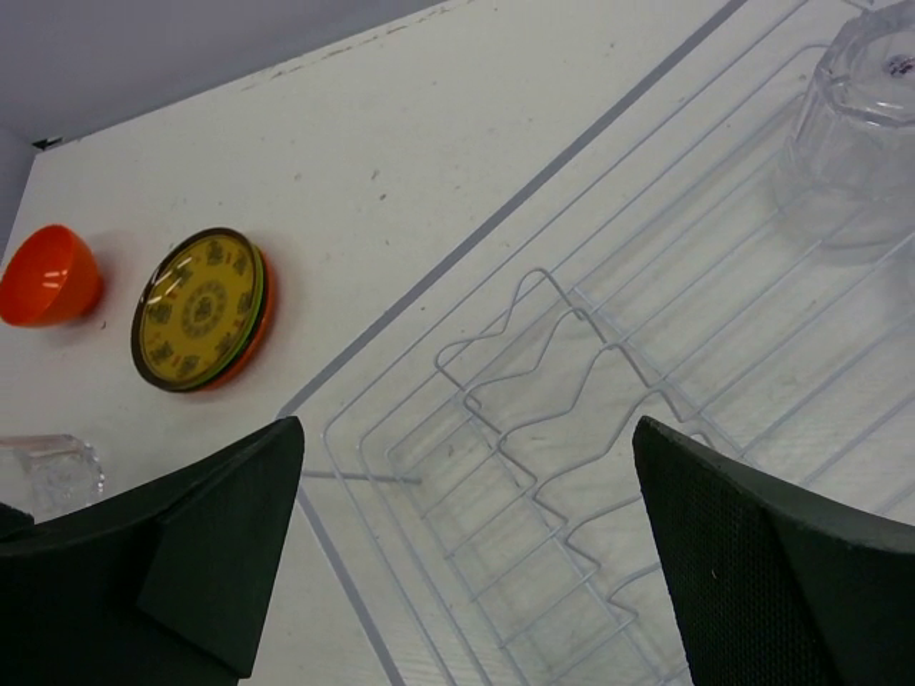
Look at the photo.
What's the left-right separation from the fingertips to the orange plate at <268, 317>, in mm?
171 to the left
Is the patterned plate at <200, 307> at a distance of less than 290 mm from the tips of the gripper fingers? Write 1 for yes and 0 for no.
0
how much further does the gripper need to advance to be level with the orange plate at <268, 317>
Report lengths in mm.
248
